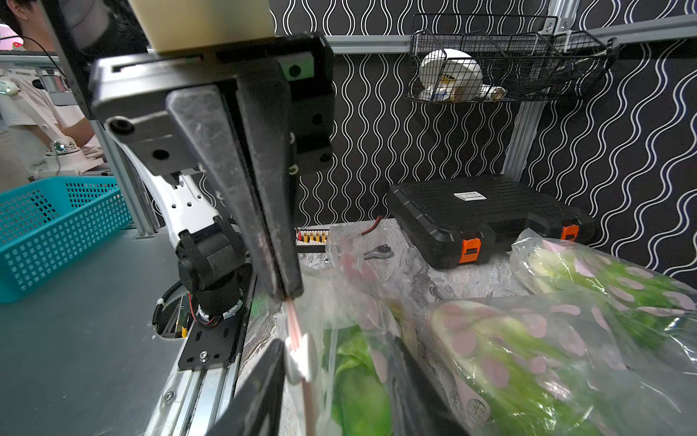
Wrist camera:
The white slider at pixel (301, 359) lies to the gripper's left.
